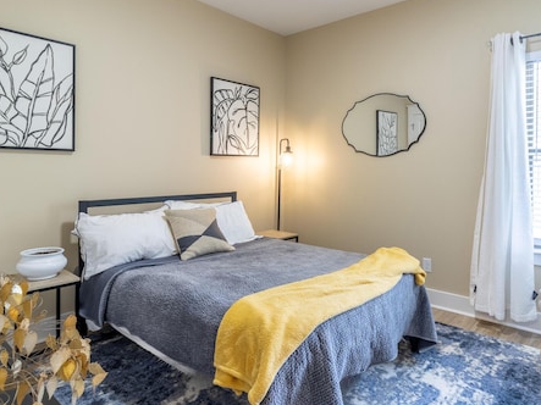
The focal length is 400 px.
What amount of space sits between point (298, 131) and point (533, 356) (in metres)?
3.02

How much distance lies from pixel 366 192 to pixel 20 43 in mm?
2925

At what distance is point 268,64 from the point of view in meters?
4.35

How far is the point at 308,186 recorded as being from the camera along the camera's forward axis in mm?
4379

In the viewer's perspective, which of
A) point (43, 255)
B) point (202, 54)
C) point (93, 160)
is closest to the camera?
point (43, 255)

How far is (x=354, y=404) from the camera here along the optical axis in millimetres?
2049

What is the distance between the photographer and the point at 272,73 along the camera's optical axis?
4409mm

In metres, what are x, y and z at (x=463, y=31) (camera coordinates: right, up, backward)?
(1.59, 1.41, -3.07)

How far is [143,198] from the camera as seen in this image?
11.2ft

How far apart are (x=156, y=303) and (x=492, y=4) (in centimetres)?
323

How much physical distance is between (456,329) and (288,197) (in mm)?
2310

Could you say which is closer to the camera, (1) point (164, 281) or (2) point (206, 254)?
(1) point (164, 281)

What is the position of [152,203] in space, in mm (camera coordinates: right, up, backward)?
(-971, -1, -3470)

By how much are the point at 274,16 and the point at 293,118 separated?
3.53ft

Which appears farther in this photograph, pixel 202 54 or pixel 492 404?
pixel 202 54

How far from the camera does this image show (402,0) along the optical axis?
11.2ft

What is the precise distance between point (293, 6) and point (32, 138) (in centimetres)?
243

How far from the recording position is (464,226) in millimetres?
3170

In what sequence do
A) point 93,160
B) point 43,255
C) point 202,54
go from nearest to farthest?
point 43,255 → point 93,160 → point 202,54

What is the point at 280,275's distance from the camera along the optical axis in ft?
7.99

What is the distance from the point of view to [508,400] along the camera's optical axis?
6.55 feet

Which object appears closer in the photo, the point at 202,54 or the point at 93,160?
the point at 93,160

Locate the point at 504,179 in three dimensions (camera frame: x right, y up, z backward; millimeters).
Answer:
(1750, 169, -2782)
